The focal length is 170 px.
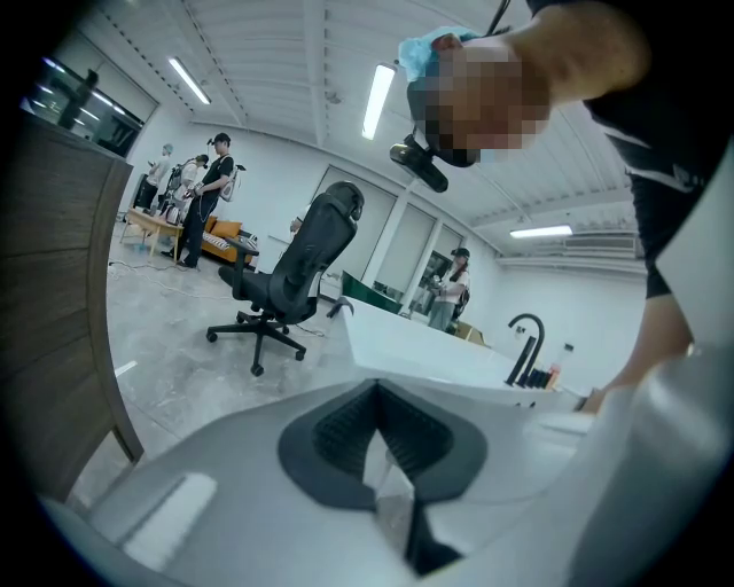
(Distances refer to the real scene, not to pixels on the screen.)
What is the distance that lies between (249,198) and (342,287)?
2558mm

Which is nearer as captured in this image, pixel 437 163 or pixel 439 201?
pixel 437 163

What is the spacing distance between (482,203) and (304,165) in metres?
3.511

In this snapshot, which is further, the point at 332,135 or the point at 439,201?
the point at 439,201

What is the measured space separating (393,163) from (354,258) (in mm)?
1977

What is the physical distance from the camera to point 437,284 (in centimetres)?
199.0

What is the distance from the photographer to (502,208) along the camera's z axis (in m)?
2.517

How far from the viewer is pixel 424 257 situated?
11.649ft

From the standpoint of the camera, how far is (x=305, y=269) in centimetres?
89.8

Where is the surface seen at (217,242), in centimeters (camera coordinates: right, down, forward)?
(-243.2, -80.9, 214.3)

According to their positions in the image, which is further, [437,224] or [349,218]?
[437,224]

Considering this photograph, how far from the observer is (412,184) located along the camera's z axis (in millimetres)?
2879

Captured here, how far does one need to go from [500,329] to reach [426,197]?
3.413 meters

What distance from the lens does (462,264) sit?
76.88 inches

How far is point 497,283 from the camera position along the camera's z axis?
398.3 cm

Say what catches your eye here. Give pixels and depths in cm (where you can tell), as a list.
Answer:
- grey floor [172, 343]
- black office chair [287, 282]: 84.6 cm

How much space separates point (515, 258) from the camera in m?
3.258

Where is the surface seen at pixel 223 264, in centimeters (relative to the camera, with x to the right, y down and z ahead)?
(-239.8, -47.4, 227.9)
